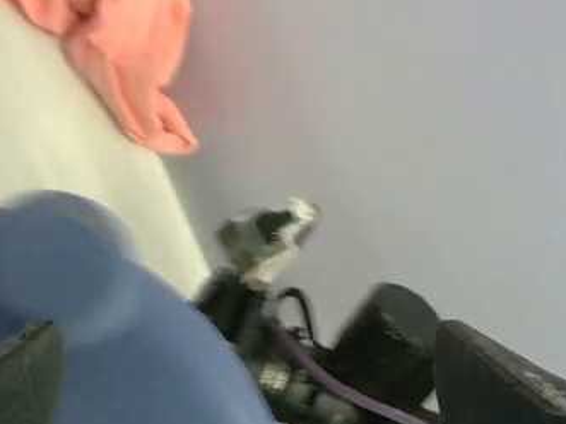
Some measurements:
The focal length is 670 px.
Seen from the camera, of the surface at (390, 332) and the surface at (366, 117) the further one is the surface at (366, 117).
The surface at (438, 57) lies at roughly 63.2 cm from the camera.
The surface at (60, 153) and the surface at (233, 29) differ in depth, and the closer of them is the surface at (60, 153).
